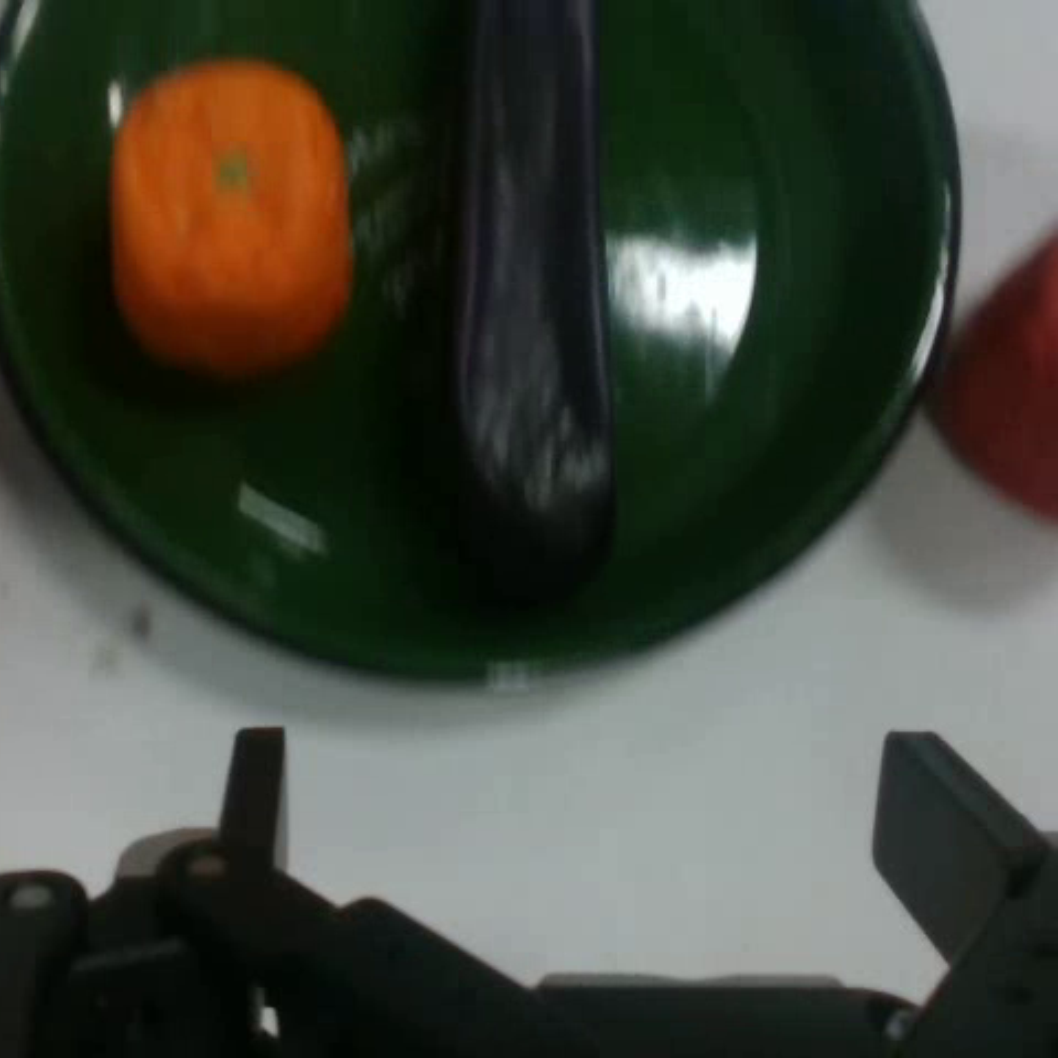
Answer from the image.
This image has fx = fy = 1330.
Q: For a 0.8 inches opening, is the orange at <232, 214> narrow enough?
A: no
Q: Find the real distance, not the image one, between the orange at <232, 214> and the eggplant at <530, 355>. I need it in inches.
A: 2.8
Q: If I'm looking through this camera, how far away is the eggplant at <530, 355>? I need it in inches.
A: 11.4
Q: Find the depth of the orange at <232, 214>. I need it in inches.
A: 10.9
